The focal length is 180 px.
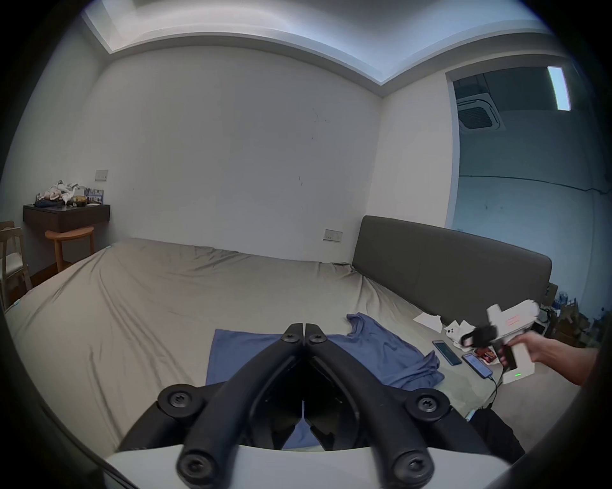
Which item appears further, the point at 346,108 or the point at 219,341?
the point at 346,108

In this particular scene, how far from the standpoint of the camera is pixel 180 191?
3.612 feet

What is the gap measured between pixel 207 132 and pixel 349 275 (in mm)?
1554

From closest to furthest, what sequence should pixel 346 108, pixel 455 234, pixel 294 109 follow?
pixel 455 234, pixel 294 109, pixel 346 108

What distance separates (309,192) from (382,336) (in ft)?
3.836

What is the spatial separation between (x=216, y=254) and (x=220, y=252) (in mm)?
64

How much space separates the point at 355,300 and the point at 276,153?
117.2cm

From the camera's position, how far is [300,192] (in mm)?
1407

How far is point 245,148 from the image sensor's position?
1.190m

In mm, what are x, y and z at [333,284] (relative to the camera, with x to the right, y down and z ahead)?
(167, 244, 1101)

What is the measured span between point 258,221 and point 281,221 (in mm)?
186

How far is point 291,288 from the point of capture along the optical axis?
36.70 inches

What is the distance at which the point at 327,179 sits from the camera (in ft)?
4.774

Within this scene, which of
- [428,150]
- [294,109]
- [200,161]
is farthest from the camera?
[294,109]

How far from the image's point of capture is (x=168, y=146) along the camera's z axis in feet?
3.213

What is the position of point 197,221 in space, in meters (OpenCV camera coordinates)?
(-0.812, -0.181, 1.197)

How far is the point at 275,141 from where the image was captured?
4.091 ft

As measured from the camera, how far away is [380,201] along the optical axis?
1.464 metres

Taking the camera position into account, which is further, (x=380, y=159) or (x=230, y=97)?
(x=380, y=159)

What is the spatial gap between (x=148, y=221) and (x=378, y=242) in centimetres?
182.3

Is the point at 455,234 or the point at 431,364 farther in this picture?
the point at 455,234

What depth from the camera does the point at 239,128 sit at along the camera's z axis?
113.1cm

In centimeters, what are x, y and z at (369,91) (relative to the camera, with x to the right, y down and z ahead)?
(66.2, -161.1, 137.1)
